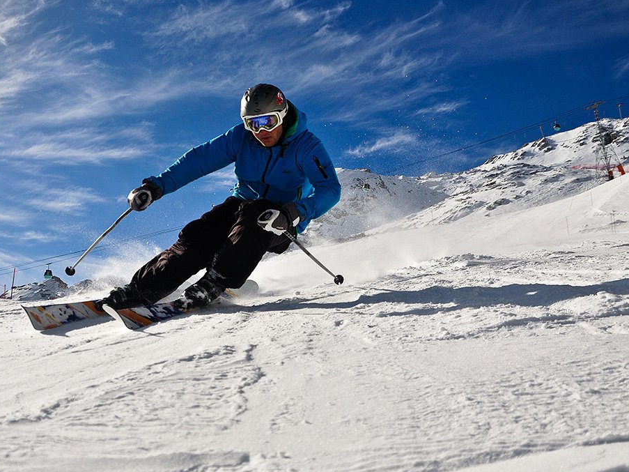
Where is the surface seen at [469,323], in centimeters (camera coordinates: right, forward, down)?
(66, 217, 37)

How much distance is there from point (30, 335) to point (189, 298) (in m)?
1.01

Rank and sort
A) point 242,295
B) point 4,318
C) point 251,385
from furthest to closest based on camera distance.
point 242,295
point 4,318
point 251,385

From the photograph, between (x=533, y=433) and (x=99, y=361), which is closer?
(x=533, y=433)

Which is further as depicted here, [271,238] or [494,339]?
[271,238]

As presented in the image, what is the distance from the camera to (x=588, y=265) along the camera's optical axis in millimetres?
4213

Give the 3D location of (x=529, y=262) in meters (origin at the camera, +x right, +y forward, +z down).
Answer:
(2.00, 4.74, 0.25)

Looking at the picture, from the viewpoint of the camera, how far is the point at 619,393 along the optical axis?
125 cm

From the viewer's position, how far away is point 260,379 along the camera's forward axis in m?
1.54

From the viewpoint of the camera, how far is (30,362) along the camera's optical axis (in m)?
1.95

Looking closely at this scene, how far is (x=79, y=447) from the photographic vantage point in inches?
42.3

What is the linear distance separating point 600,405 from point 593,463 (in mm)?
313

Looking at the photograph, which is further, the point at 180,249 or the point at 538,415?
the point at 180,249

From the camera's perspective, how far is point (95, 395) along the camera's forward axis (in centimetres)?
141

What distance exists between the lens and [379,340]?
201cm

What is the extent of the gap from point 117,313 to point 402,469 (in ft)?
7.45

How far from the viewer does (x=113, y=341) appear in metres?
2.33

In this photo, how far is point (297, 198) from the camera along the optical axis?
4.50 meters

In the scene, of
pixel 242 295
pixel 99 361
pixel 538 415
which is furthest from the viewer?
pixel 242 295

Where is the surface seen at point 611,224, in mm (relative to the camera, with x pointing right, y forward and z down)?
(6597, 11296, -263)

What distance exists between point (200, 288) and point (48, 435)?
248 cm

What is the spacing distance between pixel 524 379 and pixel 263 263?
6.94 metres

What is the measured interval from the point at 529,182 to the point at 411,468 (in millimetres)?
80867
